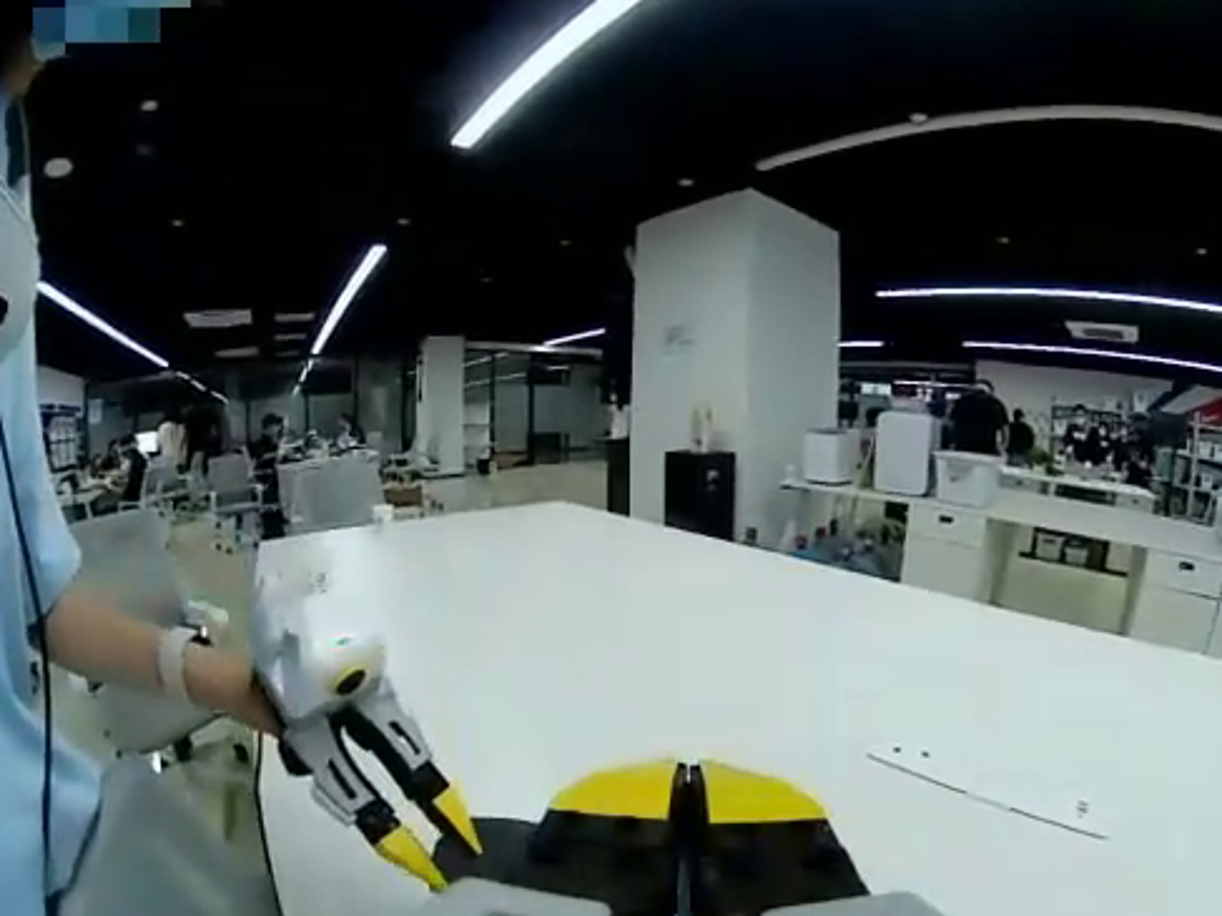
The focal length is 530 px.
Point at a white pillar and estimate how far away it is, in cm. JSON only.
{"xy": [736, 272], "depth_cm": 281.9}
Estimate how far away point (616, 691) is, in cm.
66.2
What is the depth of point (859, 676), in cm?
70.0
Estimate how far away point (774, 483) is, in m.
3.102
